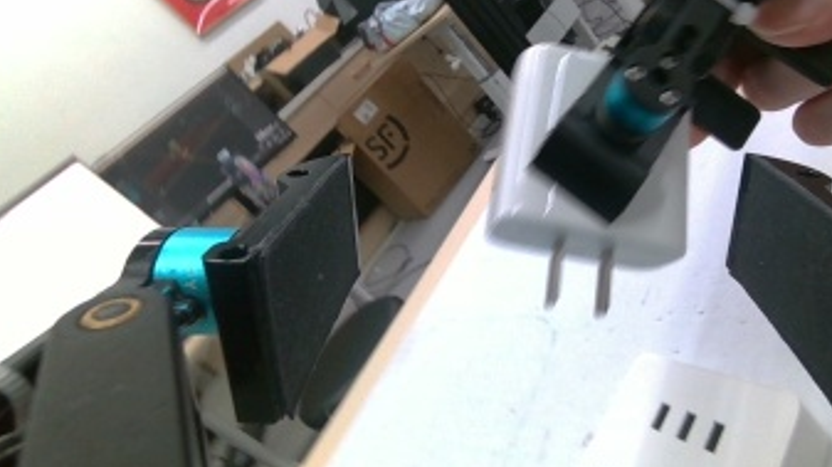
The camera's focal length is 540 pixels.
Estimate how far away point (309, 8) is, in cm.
340.4
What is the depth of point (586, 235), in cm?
12.6
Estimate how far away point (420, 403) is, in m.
0.43
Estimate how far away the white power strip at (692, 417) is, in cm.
24.2
